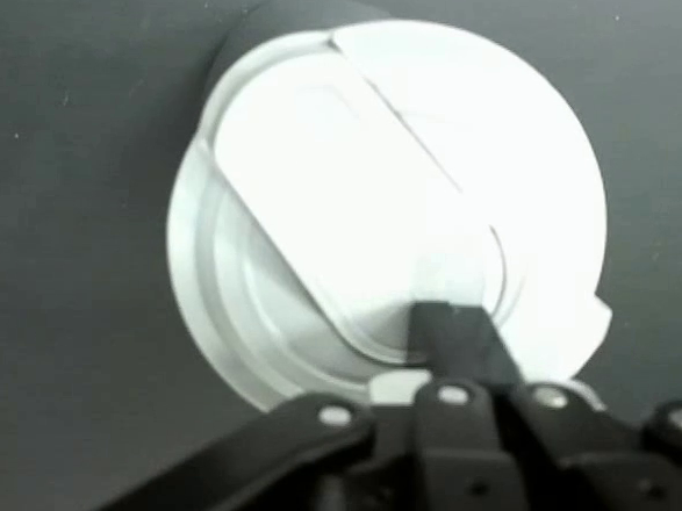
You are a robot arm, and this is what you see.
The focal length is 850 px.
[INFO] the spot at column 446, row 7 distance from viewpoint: 392 millimeters
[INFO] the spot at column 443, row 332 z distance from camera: 155 millimeters
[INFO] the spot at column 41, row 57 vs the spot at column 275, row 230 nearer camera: the spot at column 275, row 230
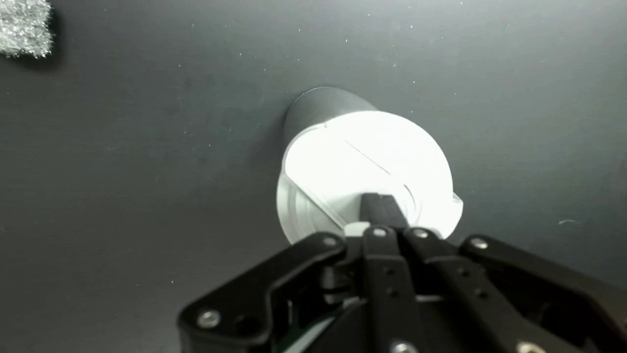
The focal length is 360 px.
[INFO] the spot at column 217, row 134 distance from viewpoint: 404 millimeters
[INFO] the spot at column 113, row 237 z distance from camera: 433 millimeters
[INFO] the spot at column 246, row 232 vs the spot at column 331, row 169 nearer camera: the spot at column 331, row 169
